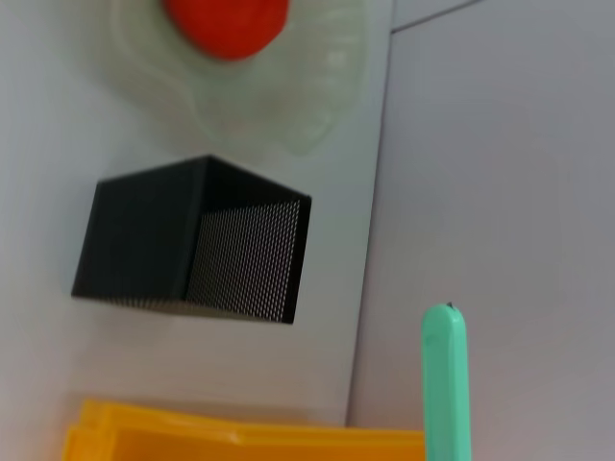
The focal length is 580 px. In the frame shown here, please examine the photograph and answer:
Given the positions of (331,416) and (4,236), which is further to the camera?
(331,416)

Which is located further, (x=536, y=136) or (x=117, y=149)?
(x=536, y=136)

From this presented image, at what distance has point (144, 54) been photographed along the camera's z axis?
1.220ft

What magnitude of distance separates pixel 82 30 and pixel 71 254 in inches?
5.20

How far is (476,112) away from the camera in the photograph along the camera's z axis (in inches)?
18.62

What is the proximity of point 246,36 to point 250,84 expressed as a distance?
0.181ft

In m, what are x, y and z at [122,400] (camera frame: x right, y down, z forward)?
(-0.114, 0.101, 0.348)

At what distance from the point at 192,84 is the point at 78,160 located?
0.323 ft

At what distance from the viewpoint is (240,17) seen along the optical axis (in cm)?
36.7

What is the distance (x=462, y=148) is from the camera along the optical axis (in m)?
0.475

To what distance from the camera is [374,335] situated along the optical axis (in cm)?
49.9

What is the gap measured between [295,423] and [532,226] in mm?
229

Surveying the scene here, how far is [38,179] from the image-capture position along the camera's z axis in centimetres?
32.2

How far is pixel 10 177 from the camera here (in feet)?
1.021

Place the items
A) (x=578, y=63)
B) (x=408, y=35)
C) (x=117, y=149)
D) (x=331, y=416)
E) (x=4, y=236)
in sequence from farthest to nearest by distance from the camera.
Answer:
(x=408, y=35)
(x=331, y=416)
(x=578, y=63)
(x=117, y=149)
(x=4, y=236)

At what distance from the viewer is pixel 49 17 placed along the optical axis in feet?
1.089

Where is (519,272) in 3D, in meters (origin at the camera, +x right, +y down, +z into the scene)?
(0.146, 0.029, 0.417)

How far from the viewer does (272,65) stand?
44.1cm

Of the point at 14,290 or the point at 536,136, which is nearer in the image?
the point at 14,290

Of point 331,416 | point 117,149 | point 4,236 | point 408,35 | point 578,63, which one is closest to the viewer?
point 4,236

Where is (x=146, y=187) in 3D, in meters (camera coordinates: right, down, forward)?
(-0.087, -0.023, 0.304)

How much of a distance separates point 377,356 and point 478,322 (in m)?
0.099

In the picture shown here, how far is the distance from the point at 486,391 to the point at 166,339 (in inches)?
8.85
